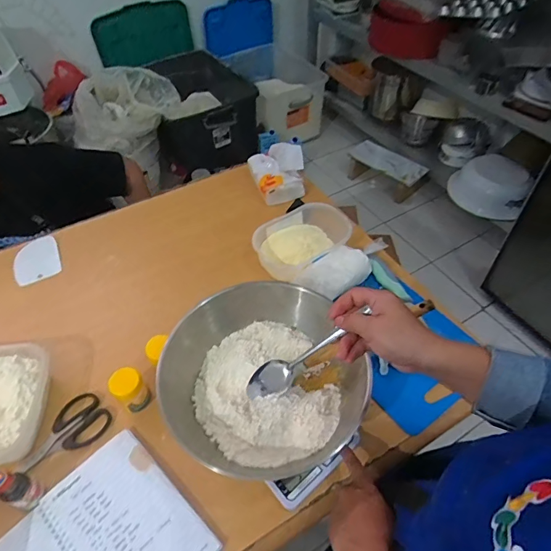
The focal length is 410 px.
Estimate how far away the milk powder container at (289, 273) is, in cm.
80.8
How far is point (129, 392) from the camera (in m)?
0.587
